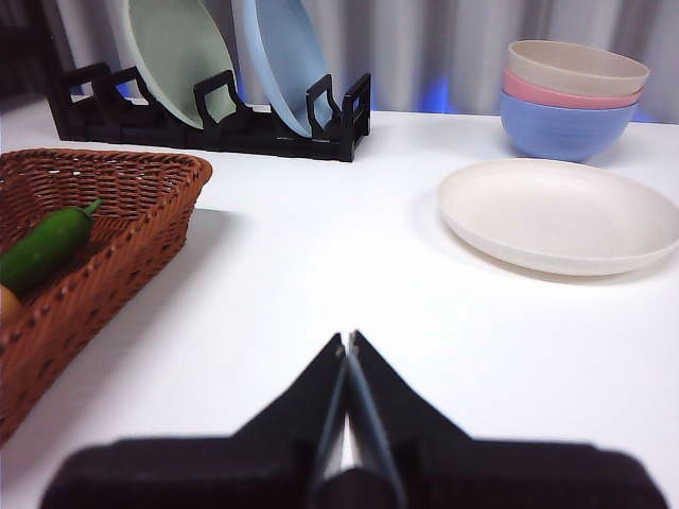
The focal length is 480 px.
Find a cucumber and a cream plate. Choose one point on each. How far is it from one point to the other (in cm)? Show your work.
Cucumber: pixel (48, 247), depth ~ 33.3 cm
Cream plate: pixel (557, 212), depth ~ 45.3 cm
Difference across the image ~ 40.7 cm
Depth difference = 45.3 - 33.3 = 12.0 cm
Straight-line distance = sqrt(difference across the image**2 + depth difference**2) = sqrt(40.7**2 + 12.0**2) = 42.4 cm
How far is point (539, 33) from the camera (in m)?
0.672
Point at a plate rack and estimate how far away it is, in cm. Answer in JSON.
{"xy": [213, 121], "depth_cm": 60.6}
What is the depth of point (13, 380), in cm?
23.5
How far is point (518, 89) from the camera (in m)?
0.524
